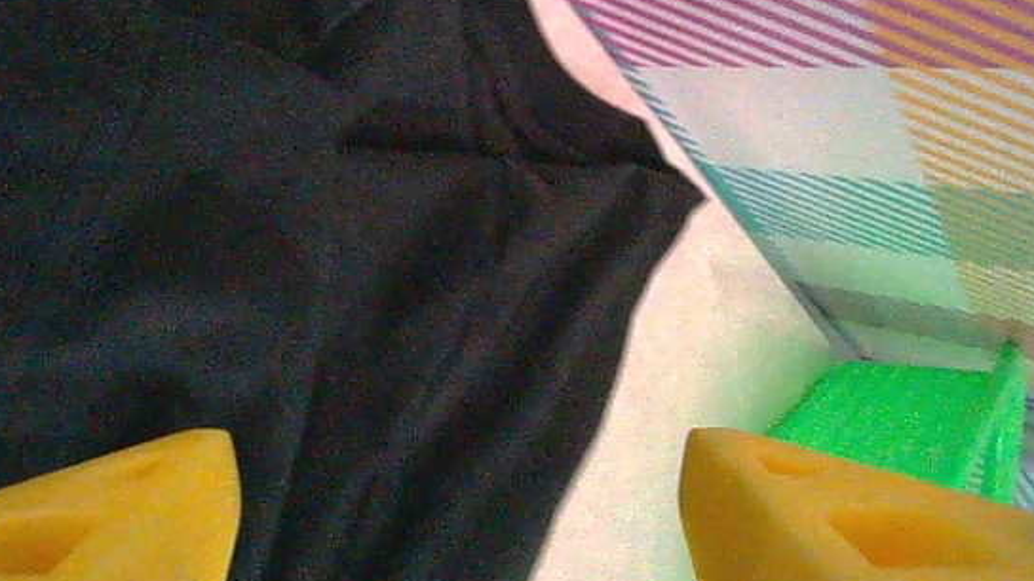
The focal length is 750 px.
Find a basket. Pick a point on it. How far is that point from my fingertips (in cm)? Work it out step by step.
Where the fingertips would meet: at (459, 468), depth ≈ 9.3 cm
Basket: at (903, 422), depth ≈ 38.8 cm
Forward = object depth - fingertip depth = 38.8 - 9.3 = 29.5 cm
Right of the fingertips ≈ 23.6 cm
Down from the fingertips ≈ 8.9 cm
Straight-line distance = √(forward² + right² + down²) = √(29.5² + 23.6² + 8.9²) = 38.8 cm
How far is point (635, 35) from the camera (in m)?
0.263
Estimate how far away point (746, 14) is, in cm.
22.9
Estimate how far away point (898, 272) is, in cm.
39.3
